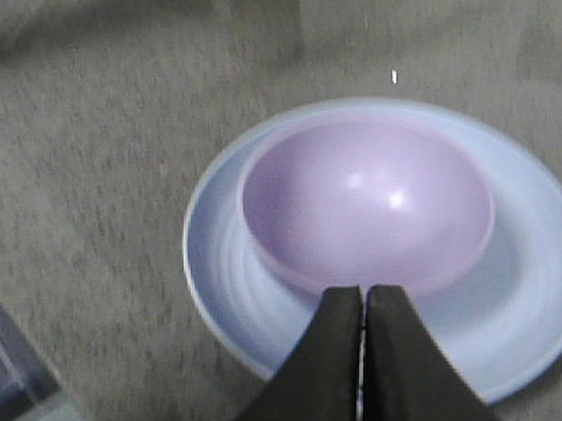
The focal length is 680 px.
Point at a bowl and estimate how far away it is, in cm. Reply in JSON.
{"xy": [362, 198], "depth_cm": 42.9}
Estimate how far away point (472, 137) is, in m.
0.453
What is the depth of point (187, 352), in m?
0.351
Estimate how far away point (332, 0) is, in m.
0.605
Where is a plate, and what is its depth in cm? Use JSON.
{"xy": [507, 319], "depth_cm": 37.2}
